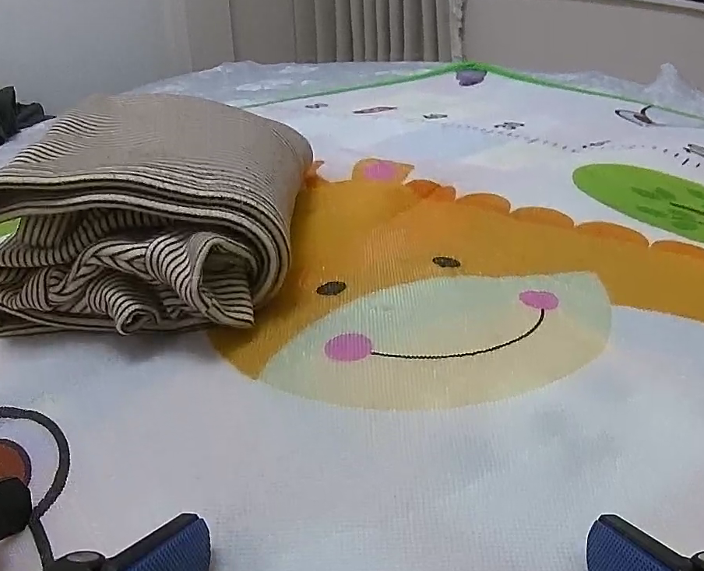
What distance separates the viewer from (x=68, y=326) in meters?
0.26

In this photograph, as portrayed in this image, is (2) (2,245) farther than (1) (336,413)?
Yes

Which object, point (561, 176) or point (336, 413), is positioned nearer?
point (336, 413)

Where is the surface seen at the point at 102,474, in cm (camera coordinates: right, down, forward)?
(-8.5, 6.0, 17.6)

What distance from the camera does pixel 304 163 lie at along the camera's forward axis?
35.8cm

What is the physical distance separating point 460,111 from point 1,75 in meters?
1.42

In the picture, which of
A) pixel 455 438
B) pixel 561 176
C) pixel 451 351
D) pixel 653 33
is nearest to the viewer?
pixel 455 438

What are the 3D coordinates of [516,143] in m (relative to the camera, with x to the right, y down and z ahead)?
(0.146, -0.133, 0.504)

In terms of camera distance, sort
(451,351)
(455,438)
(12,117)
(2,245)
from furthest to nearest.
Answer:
1. (12,117)
2. (2,245)
3. (451,351)
4. (455,438)

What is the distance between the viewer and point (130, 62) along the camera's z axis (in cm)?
173.7

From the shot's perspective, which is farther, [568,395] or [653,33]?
[653,33]

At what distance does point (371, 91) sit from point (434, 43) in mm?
1443

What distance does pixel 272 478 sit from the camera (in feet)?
0.55

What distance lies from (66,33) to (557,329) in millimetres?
1812

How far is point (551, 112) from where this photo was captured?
0.63 m

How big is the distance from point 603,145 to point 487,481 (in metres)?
0.43

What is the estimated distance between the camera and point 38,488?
0.565 feet

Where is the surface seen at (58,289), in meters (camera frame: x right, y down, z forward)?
(-0.136, -0.003, 0.245)

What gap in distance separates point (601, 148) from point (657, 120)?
0.21 m

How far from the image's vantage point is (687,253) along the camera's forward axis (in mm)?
274

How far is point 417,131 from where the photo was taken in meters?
0.56

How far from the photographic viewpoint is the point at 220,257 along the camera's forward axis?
236mm

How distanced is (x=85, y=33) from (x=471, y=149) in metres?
1.59
